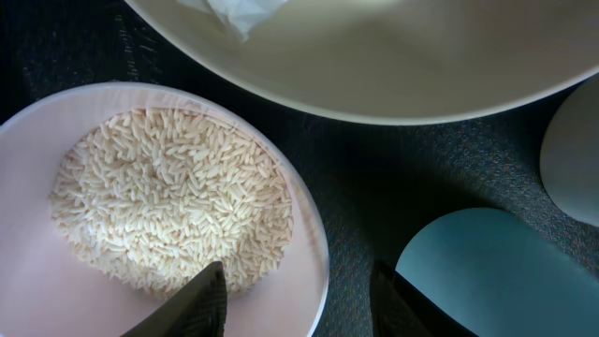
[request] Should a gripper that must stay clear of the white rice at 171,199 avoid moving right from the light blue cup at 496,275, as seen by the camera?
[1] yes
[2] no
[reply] 2
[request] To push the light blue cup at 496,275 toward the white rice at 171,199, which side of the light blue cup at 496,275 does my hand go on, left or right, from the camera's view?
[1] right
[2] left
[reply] 1
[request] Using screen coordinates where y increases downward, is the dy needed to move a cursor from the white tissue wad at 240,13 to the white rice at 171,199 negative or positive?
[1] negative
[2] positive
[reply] 2
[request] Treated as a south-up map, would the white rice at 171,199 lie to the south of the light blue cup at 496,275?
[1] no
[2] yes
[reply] 2
